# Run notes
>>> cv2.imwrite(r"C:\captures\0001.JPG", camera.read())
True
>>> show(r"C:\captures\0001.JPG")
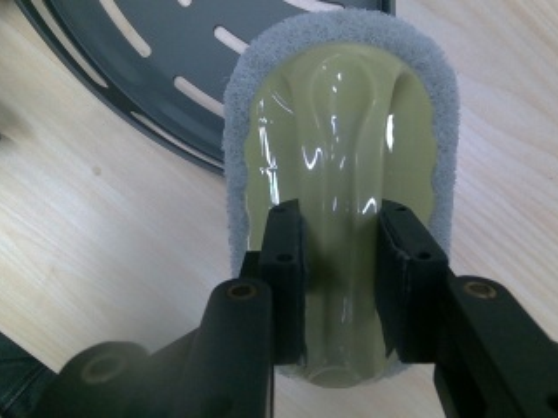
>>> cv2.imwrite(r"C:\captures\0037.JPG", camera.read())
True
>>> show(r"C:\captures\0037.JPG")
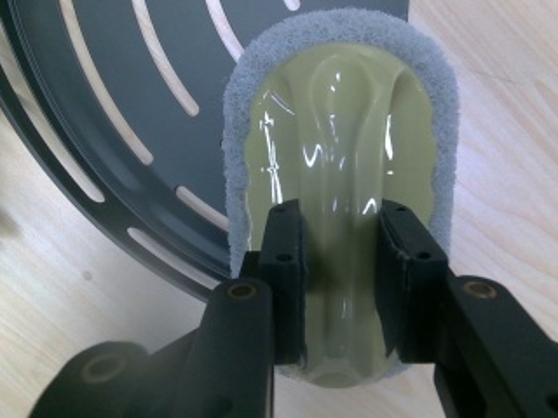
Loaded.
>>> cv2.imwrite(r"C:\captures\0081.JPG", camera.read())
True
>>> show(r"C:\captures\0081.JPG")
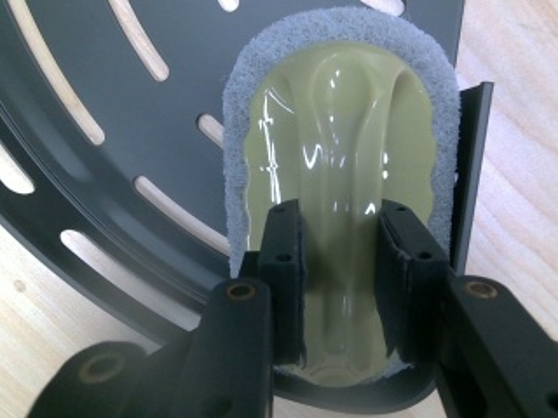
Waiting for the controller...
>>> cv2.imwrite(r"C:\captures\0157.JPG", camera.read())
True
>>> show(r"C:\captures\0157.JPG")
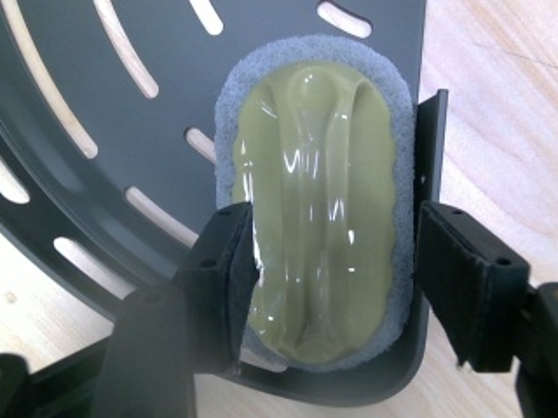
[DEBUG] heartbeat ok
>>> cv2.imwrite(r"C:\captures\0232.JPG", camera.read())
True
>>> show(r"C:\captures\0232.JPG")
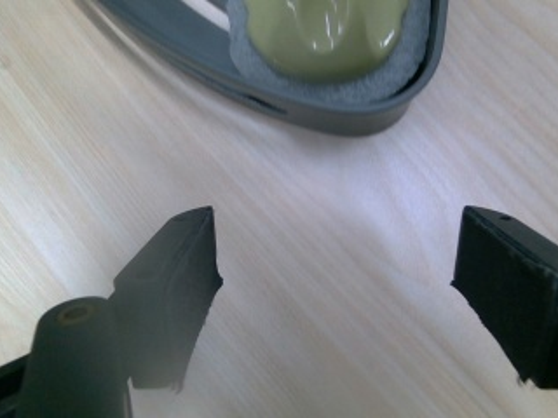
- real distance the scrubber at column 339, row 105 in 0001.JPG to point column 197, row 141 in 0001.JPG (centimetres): 16.9
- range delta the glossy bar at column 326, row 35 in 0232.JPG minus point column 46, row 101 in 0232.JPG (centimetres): -5.4
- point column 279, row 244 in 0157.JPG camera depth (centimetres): 12.1
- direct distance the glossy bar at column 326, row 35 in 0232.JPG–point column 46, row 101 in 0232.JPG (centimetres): 13.9
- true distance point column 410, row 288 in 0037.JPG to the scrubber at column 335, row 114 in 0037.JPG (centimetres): 4.7
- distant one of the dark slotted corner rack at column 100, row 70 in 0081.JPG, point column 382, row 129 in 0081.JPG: dark slotted corner rack at column 100, row 70 in 0081.JPG
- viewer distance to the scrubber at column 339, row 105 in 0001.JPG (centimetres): 9.7
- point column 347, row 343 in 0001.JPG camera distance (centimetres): 10.5
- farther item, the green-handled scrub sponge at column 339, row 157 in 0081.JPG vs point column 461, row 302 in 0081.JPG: green-handled scrub sponge at column 339, row 157 in 0081.JPG
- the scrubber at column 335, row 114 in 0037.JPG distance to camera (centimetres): 9.6
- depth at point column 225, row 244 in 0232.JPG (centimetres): 17.6
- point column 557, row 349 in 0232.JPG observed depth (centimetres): 6.6
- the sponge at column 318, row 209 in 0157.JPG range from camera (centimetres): 11.4
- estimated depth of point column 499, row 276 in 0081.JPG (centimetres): 16.5
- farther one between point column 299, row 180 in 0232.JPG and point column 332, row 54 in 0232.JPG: point column 299, row 180 in 0232.JPG
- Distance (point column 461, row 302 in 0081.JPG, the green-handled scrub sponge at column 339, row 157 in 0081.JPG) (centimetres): 4.4
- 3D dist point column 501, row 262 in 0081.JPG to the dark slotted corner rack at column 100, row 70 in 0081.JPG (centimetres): 19.4
